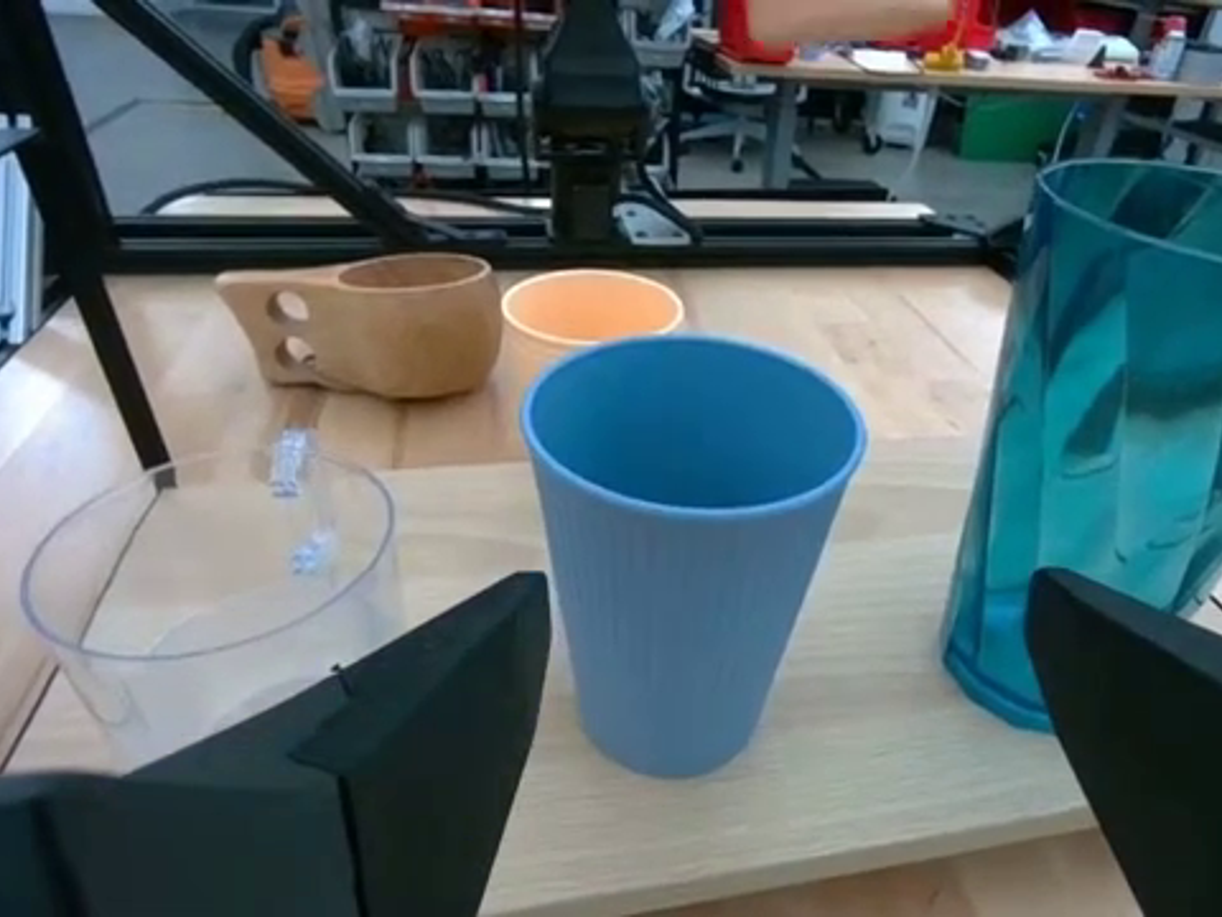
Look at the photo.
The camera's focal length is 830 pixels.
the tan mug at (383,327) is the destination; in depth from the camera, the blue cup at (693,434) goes farther
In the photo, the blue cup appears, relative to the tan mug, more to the right.
